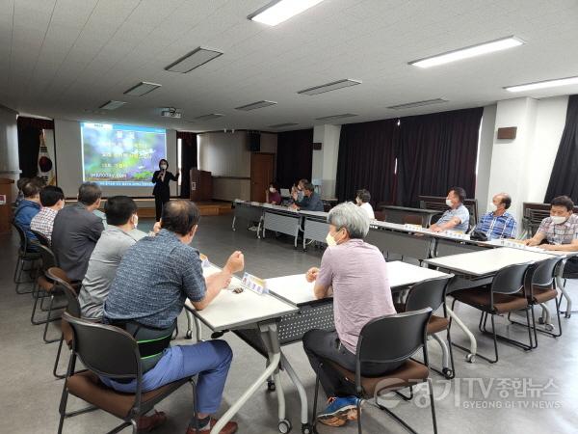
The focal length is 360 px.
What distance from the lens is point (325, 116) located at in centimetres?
841

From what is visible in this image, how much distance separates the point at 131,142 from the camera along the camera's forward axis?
10.8m

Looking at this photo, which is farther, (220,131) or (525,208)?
(220,131)

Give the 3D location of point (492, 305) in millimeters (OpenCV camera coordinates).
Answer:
(1536, 665, 2715)

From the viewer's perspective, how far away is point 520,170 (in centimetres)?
615

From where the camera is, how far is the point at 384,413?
2088 millimetres

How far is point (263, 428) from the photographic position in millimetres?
1946

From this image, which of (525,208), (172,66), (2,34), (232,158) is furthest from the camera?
(232,158)

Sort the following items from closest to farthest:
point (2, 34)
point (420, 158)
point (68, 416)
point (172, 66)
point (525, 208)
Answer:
1. point (68, 416)
2. point (2, 34)
3. point (172, 66)
4. point (525, 208)
5. point (420, 158)

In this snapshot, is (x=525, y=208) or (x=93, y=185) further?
(x=525, y=208)

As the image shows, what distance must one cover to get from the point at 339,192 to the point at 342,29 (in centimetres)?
710

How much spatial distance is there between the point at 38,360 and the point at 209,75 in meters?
3.90

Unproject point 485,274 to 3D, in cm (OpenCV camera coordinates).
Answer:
(146, 43, 268)

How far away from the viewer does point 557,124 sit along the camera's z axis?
6094 millimetres

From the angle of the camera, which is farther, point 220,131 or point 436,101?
point 220,131

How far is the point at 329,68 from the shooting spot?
4.52m

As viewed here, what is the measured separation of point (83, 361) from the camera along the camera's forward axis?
59.1 inches

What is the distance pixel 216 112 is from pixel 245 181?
4221 millimetres

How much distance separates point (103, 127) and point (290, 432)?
427 inches

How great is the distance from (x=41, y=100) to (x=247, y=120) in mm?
4437

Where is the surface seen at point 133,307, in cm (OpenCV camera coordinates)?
(-64, 37, 148)

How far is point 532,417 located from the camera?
82.4 inches

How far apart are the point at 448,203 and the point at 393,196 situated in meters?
4.22
